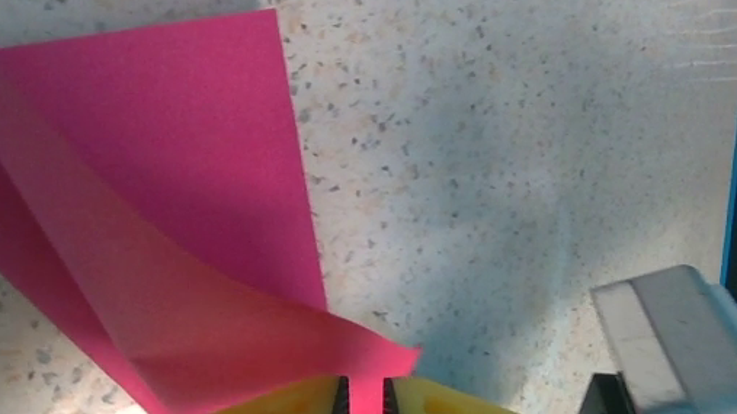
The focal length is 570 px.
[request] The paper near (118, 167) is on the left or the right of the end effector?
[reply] left
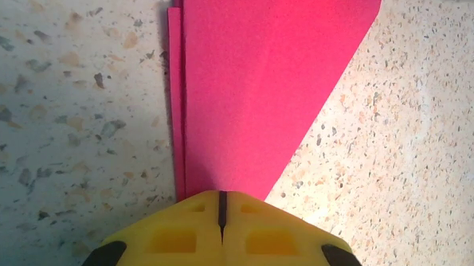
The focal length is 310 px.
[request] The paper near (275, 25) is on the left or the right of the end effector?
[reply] right
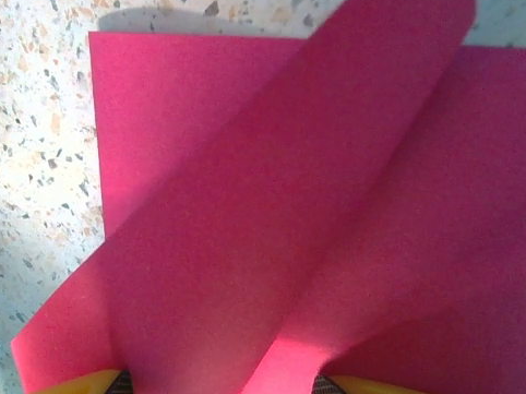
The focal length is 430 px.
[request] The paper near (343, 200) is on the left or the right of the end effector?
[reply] right
